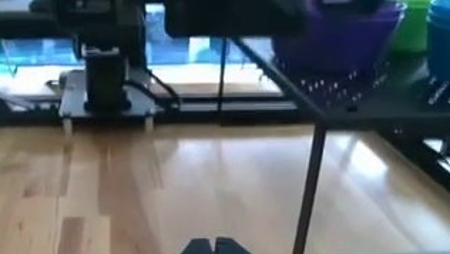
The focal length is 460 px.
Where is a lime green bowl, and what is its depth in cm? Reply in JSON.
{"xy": [409, 42], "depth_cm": 45.7}
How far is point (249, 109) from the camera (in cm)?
64.3
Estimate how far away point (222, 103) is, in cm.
64.8
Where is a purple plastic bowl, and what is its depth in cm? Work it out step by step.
Position in the image: (342, 43)
Edges: (274, 49), (394, 32)
Span in the image = sqrt((394 - 274)^2 + (49 - 32)^2) = 121 px
Physical span ≈ 9.9 cm
Depth = focal length * physical span / span in the image = 460 * 9.9 / 121 = 37.6 cm
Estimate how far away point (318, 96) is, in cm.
34.0
